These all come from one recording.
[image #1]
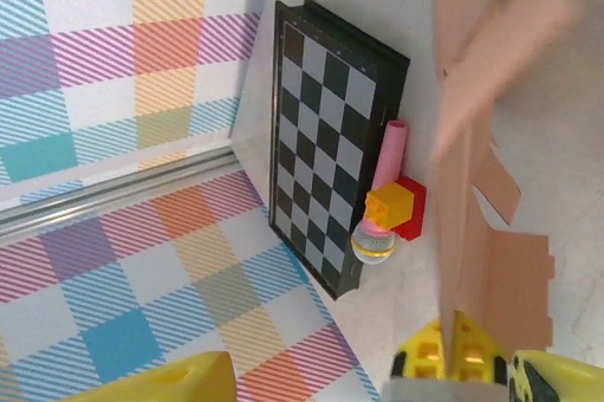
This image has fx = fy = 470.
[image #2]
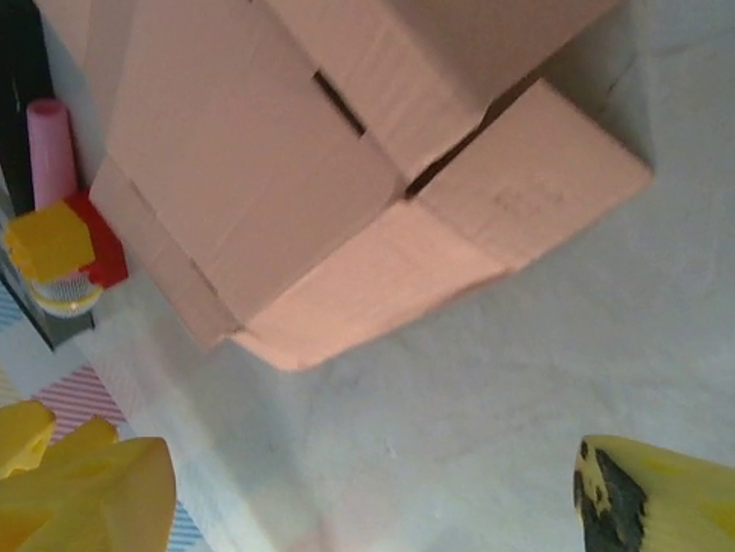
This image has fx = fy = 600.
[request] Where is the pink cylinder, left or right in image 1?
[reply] right
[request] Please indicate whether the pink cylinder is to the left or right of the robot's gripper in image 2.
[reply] left
